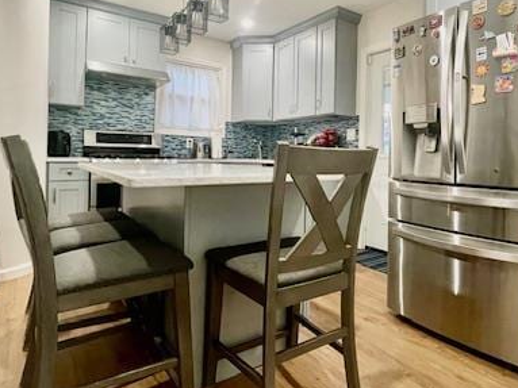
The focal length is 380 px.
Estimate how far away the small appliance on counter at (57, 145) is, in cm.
354.5
